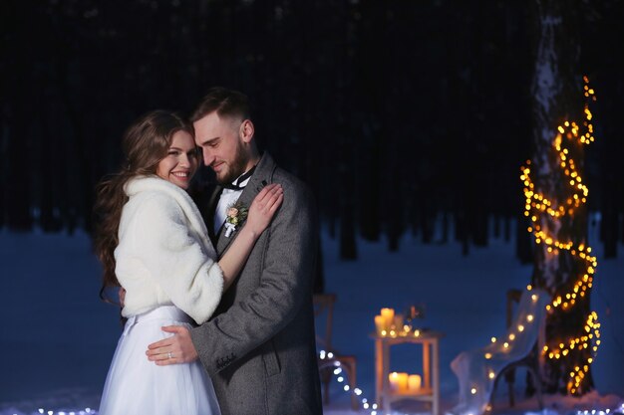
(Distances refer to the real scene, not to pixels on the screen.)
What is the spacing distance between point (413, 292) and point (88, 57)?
21.0 meters

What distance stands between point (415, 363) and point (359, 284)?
994 centimetres

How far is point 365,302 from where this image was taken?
1739 centimetres

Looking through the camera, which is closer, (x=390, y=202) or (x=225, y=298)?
(x=225, y=298)

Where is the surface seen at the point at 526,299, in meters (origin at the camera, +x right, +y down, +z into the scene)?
(1.81, 0.77, 9.08)

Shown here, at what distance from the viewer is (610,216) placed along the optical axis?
28.5 metres

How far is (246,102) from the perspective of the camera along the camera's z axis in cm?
425

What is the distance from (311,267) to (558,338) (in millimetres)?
5881

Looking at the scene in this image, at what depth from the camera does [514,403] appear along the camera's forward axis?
930 cm

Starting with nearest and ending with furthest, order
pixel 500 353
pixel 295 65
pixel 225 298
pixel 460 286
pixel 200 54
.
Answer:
pixel 225 298 → pixel 500 353 → pixel 460 286 → pixel 295 65 → pixel 200 54

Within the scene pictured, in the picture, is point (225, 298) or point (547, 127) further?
point (547, 127)

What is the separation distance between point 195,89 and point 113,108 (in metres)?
3.85

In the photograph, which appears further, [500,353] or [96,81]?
[96,81]

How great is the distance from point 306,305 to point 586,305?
6.04 meters

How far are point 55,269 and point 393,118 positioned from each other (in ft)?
52.3

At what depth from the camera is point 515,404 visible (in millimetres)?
9289

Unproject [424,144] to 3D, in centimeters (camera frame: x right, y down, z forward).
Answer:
(429, -240, 4125)

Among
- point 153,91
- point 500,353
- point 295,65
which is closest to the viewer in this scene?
point 500,353

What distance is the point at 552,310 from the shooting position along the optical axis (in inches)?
376

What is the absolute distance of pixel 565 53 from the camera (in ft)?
31.8

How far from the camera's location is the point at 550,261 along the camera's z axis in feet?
31.5

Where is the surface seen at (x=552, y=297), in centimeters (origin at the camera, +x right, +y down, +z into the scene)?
(214, 80, 959)

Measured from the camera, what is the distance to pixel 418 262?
28359 millimetres
